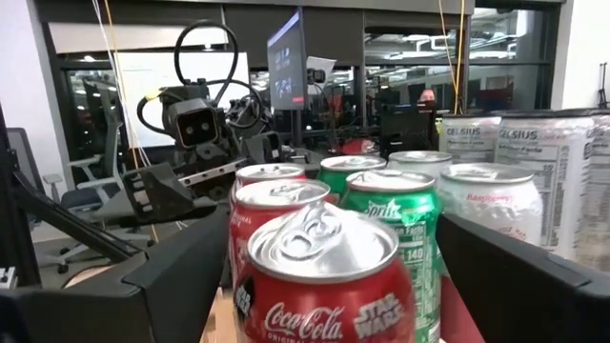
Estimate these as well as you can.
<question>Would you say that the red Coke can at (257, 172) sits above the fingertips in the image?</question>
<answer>Yes.</answer>
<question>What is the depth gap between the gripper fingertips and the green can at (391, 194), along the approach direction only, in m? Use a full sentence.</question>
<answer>Along where the gripper points, the separation between its tips and the green can at (391, 194) is 0.058 m.</answer>
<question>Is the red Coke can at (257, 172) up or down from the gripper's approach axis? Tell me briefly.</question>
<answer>You'd move down.</answer>
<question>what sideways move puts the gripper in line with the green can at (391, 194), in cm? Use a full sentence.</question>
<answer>The left-right offset of the green can at (391, 194) with respect to the end effector is 3.3 cm to the right.</answer>
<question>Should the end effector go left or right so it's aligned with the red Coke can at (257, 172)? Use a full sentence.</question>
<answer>To reach the red Coke can at (257, 172), the hand has to go left.</answer>
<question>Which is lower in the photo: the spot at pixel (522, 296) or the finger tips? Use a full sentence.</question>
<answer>The spot at pixel (522, 296) is lower in the photo.</answer>
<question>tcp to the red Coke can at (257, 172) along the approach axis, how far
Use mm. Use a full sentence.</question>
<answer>Moving straight along its axis, the tool tip reaches the level of the red Coke can at (257, 172) after 116 mm.</answer>
